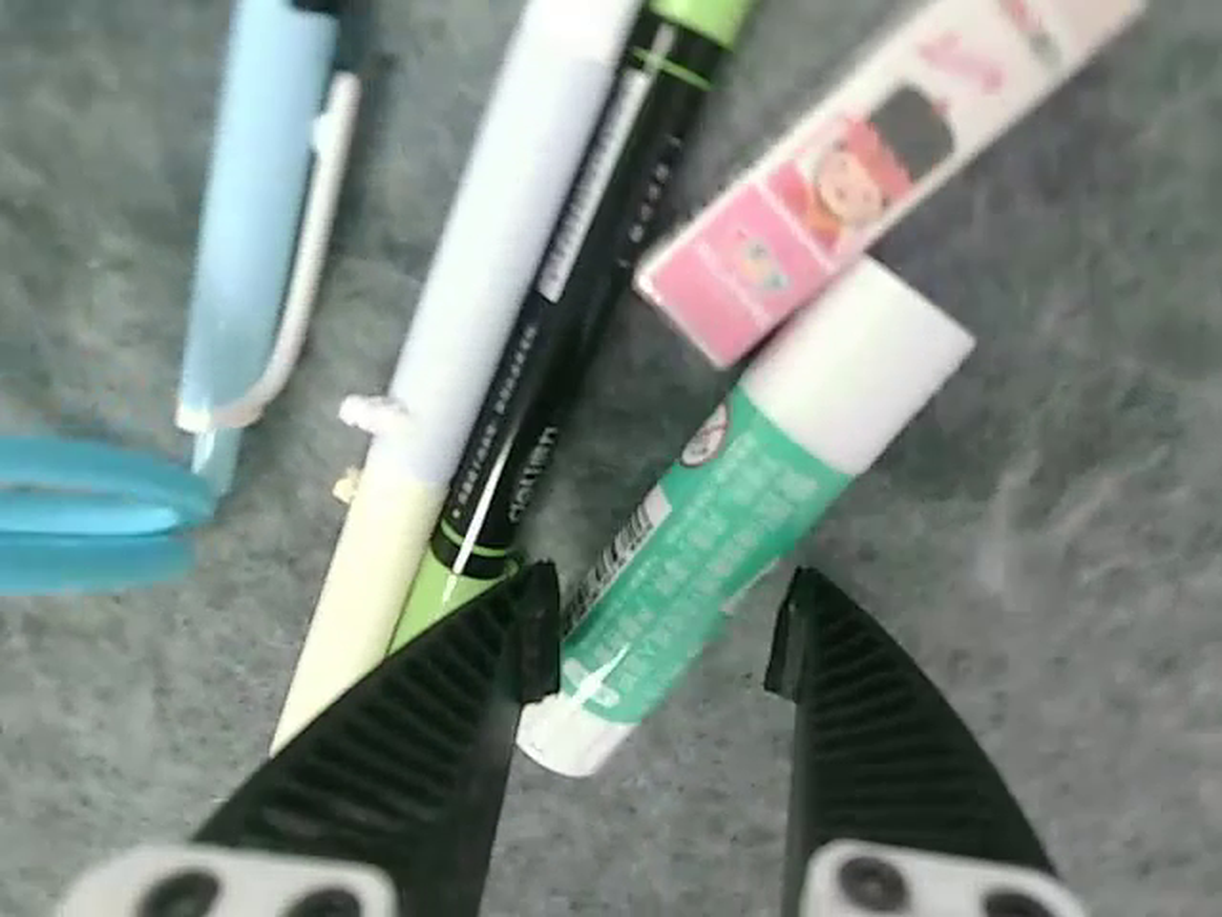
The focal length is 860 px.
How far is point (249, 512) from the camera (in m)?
0.130
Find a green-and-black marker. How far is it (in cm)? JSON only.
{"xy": [680, 42], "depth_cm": 9.8}
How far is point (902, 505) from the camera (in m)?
0.125
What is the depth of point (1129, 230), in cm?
11.1
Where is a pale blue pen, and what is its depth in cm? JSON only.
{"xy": [291, 86], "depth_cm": 10.1}
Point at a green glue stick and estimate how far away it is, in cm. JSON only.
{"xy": [854, 367], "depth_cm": 10.1}
